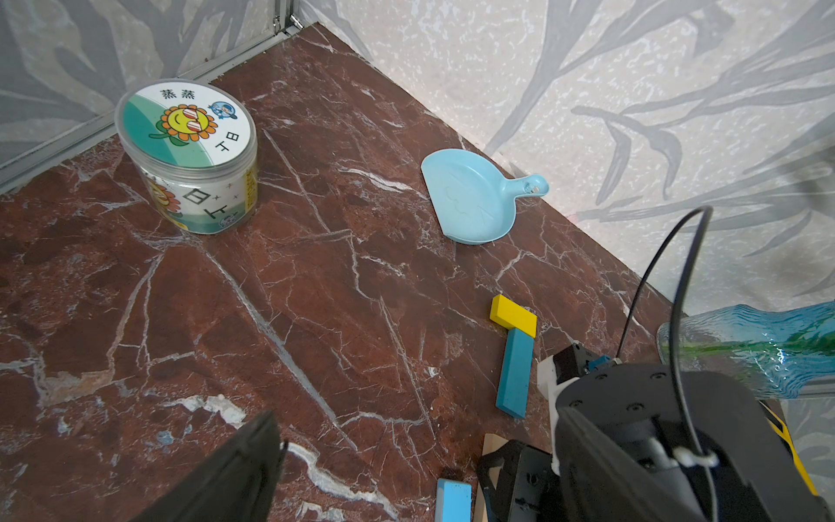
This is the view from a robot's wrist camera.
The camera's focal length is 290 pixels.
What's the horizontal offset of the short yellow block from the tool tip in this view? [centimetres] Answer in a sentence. In the left-right direction, the short yellow block is displaced from the claw by 12.4 cm to the right.
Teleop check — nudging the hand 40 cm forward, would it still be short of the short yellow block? nope
